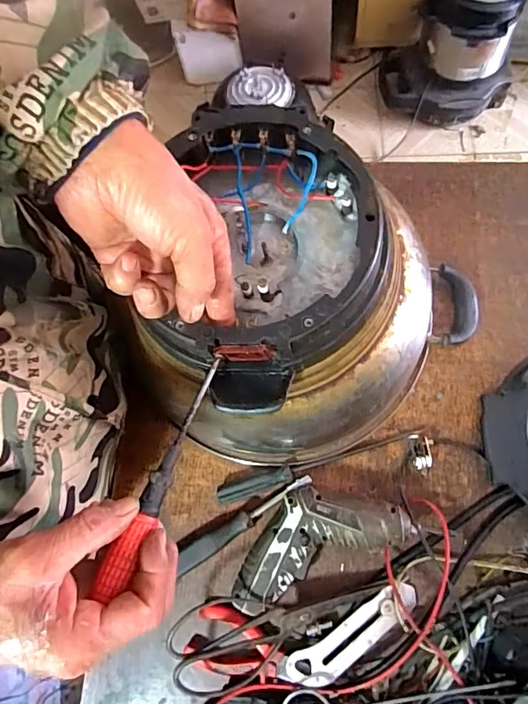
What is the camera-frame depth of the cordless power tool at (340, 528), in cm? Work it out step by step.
Edges: (232, 595), (405, 513)
Actual span across the line of sight ≈ 18.8 cm
Apparent span = √((405 − 232)² + (595 − 513)²) = 191 px
Focal length ≈ 480 px
Distance from the camera = focal length × actual span ÷ apparent span = 480 × 18.8 ÷ 191 = 47.2 cm
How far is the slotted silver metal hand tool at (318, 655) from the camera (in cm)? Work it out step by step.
Edges: (285, 681), (414, 589)
Actual span across the line of sight ≈ 14.8 cm
Apparent span = √((414 − 285)² + (681 − 589)²) = 158 px
Distance from the camera = focal length × actual span ÷ apparent span = 480 × 14.8 ÷ 158 = 45.0 cm
